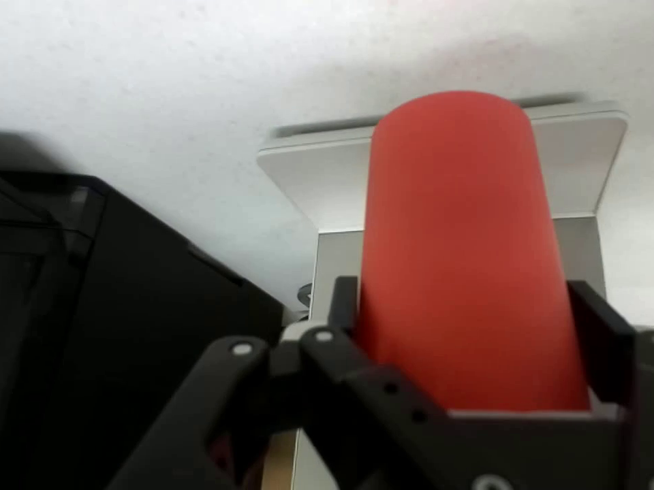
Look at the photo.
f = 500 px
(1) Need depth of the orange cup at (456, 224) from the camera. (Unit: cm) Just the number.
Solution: 14.8
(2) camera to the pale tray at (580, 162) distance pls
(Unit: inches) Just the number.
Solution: 9.6
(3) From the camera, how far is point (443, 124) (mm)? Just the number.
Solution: 169
